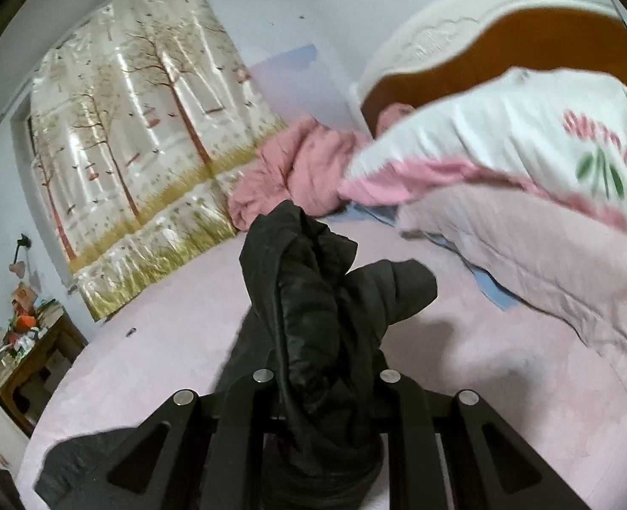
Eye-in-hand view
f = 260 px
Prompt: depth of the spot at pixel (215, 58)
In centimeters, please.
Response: 104.7

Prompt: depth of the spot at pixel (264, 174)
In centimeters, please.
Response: 105.2

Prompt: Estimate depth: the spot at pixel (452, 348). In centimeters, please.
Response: 24.4

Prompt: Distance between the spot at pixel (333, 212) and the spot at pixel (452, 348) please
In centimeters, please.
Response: 68.5

